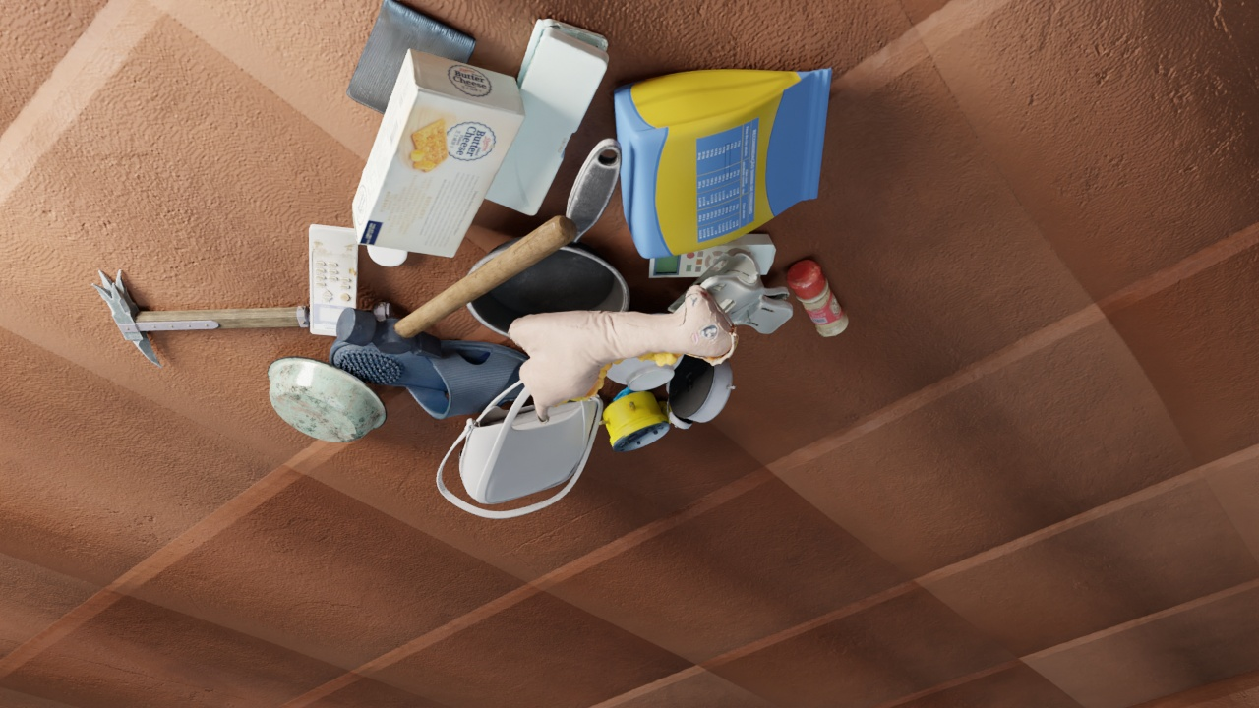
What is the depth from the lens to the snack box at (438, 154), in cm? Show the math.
Edges: (472, 66), (404, 255)
True span parallel to the image plane ≈ 19.4 cm
Span in the image = sqrt((472 - 404)^2 + (255 - 66)^2) = 201 px
Focal length ≈ 900 px
Distance from the camera = focal length * true span / span in the image = 900 * 19.4 / 201 = 86.9 cm
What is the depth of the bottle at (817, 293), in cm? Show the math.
Edges: (796, 261), (835, 336)
True span parallel to the image plane ≈ 10.1 cm
Span in the image = sqrt((835 - 796)^2 + (336 - 261)^2) = 85 px
Distance from the camera = focal length * true span / span in the image = 900 * 10.1 / 85 = 106.9 cm
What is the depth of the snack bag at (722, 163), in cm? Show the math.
Edges: (616, 133), (825, 133)
True span parallel to the image plane ≈ 20.7 cm
Span in the image = 825 - 616 = 209 px
Distance from the camera = focal length * true span / span in the image = 900 * 20.7 / 209 = 89.1 cm
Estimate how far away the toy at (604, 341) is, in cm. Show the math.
Edges: (520, 377), (722, 311)
True span parallel to the image plane ≈ 24.2 cm
Span in the image = sqrt((722 - 520)^2 + (377 - 311)^2) = 213 px
Distance from the camera = focal length * true span / span in the image = 900 * 24.2 / 213 = 102.3 cm
